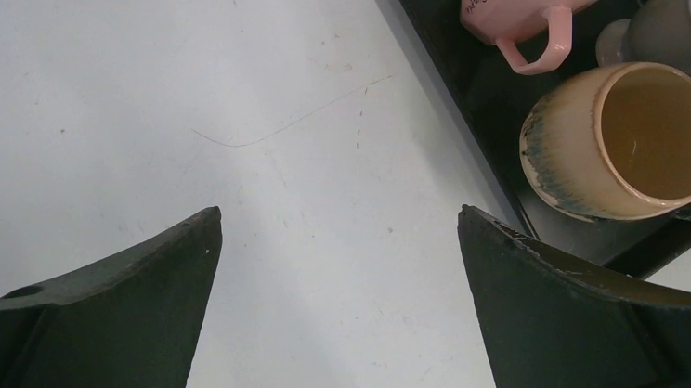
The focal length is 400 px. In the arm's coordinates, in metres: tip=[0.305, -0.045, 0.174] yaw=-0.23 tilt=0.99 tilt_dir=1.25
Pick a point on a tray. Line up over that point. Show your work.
Tray: pixel (632, 248)
Going straight down, the gripper lands at: (316, 214)
Gap right in the picture: about 0.278 m
Gap up in the picture: about -0.033 m
Picture right, in the arm's axes = (cos(yaw), sin(yaw)) = (cos(-0.23), sin(-0.23)) = (0.974, -0.228)
Picture up, in the arm's axes = (-sin(yaw), cos(yaw)) = (0.228, 0.974)
Move = gap right * picture right + gap up * picture up = 0.278 * (0.974, -0.228) + (-0.033) * (0.228, 0.974) = (0.263, -0.096) m
Goal = tip + move = (0.305, -0.045) + (0.263, -0.096) = (0.568, -0.141) m
Distance to move = sqrt(0.263^2 + (-0.096)^2) = 0.280 m
Lined up before moving (within 0.02 m)? 0.280 >= 0.02, so no
